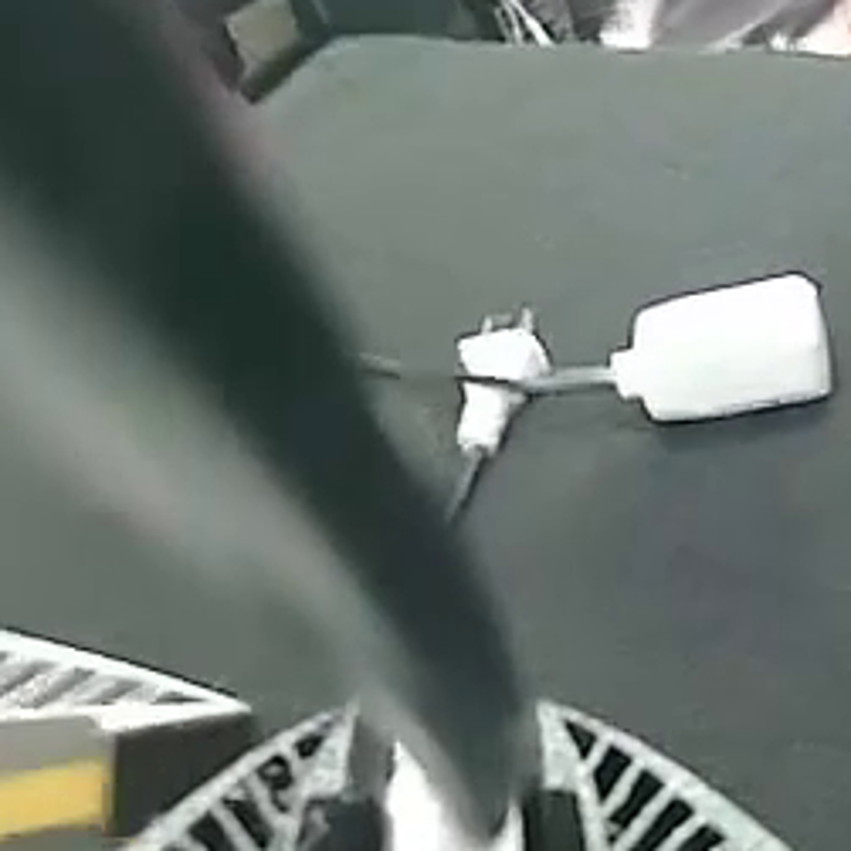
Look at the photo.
I'm about to grab the white plug at (734, 350). How wide is it?
1.3 inches.

How long is the white plug at (734, 350) please?
2.3 inches.

